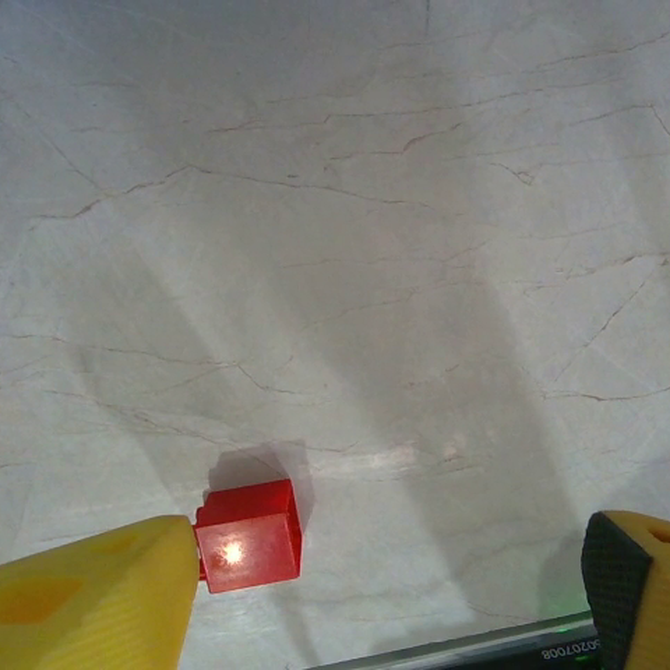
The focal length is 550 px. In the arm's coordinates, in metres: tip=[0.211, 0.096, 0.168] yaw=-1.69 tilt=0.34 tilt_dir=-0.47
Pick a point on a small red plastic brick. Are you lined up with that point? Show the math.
Small red plastic brick: at (247, 533)
Spot straight below the gripper: (347, 365)
Gap right in the picture ~ -0.044 m
Gap up in the picture ~ -0.064 m
Picture right, in the arm's axes = (cos(yaw), sin(yaw)) = (cos(-1.69), sin(-1.69)) = (-0.119, -0.993)
Picture up, in the arm's axes = (-sin(yaw), cos(yaw)) = (0.993, -0.119)
Move = gap right * picture right + gap up * picture up = -0.044 * (-0.119, -0.993) + (-0.064) * (0.993, -0.119) = (-0.058, 0.051) m
New position = tip + move = (0.211, 0.096) + (-0.058, 0.051) = (0.153, 0.147) m
Distance to move = sqrt((-0.058)**2 + 0.051**2) = 0.077 m
Lined up (within 0.02 m)? 0.077 >= 0.02, so no
